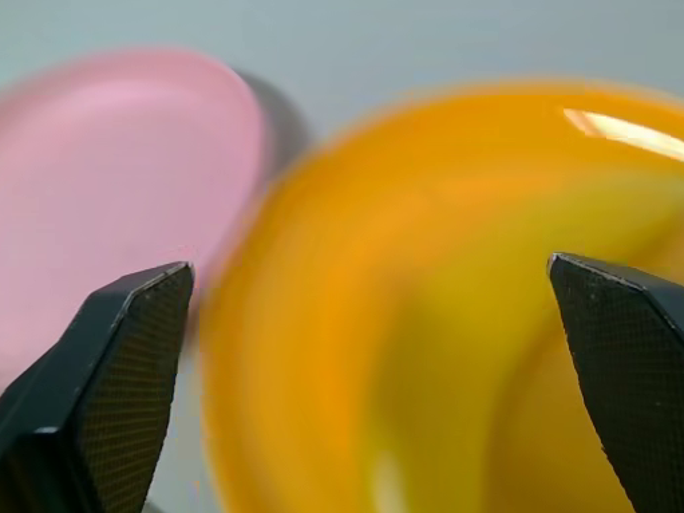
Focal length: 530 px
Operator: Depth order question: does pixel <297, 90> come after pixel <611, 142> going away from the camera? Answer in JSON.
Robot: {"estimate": true}
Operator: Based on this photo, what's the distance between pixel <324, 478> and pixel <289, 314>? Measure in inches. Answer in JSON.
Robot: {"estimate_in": 2.0}
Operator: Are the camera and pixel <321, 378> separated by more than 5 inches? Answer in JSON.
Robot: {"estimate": true}
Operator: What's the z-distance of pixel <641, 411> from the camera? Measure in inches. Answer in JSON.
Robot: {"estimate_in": 3.0}
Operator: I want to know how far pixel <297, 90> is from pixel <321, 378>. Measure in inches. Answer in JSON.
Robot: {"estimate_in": 5.5}
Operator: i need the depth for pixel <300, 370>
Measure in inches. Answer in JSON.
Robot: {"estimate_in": 6.3}
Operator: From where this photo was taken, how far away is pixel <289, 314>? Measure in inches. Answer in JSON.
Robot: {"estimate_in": 6.7}
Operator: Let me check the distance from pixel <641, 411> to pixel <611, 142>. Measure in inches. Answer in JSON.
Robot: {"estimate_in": 4.9}
